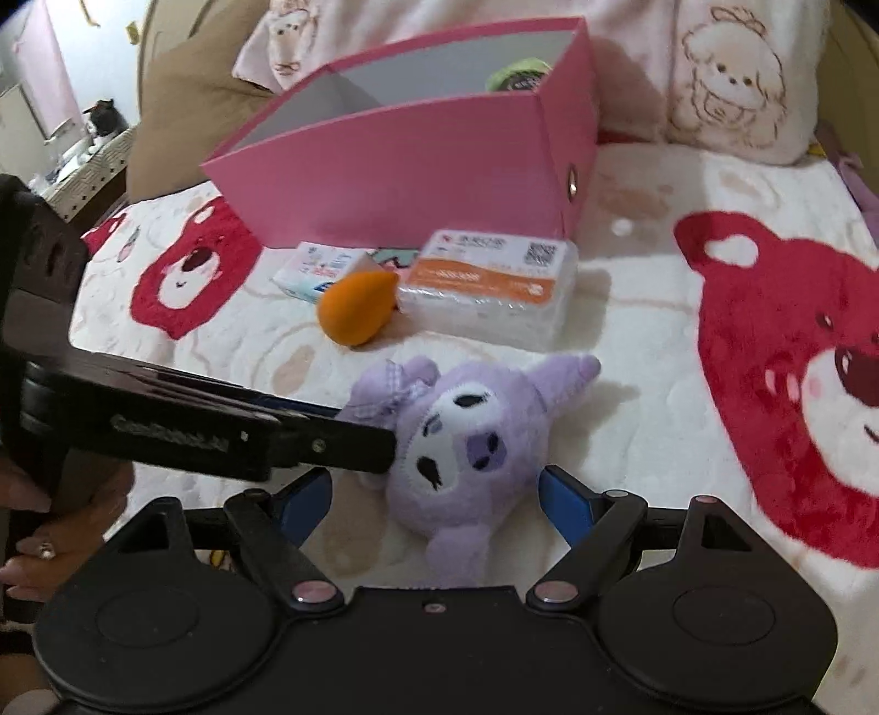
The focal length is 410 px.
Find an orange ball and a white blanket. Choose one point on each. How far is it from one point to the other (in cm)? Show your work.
Orange ball: at (355, 308), depth ≈ 22.4 cm
White blanket: at (648, 433), depth ≈ 15.9 cm
Offset in the image plane ≈ 15.0 cm
Depth offset = 22.4 − 15.9 = 6.5 cm
Total distance = √(offset in the image plane² + depth offset²) = √(15.0² + 6.5²) = 16.3 cm
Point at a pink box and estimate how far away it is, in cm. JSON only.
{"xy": [389, 147], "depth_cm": 20.4}
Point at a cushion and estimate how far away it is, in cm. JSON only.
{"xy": [193, 105], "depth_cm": 47.2}
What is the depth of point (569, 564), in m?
0.064
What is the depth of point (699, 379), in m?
0.163
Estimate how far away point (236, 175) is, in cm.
26.6
